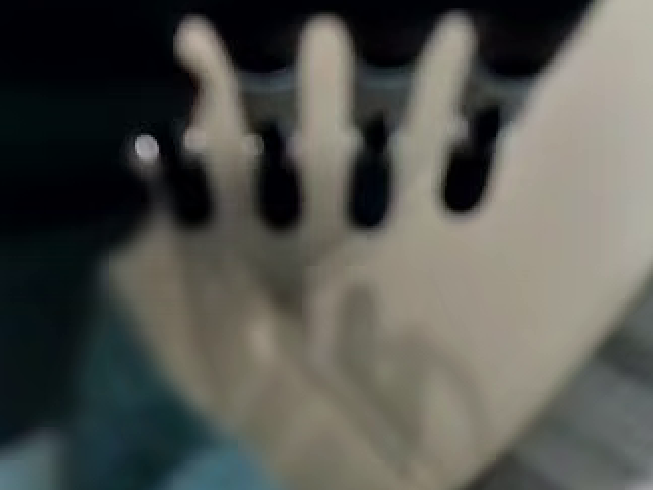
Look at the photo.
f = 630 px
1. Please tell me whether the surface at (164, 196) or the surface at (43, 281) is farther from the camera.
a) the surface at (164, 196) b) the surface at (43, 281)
a)
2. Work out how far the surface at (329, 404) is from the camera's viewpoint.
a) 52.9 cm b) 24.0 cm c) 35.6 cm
b)
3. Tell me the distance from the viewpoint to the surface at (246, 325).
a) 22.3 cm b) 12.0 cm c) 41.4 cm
a)
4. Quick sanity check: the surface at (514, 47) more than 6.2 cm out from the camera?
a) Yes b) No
a)
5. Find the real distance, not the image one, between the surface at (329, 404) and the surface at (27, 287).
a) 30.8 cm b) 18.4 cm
b)
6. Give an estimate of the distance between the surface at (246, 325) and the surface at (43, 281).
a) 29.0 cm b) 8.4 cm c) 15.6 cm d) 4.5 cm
c)
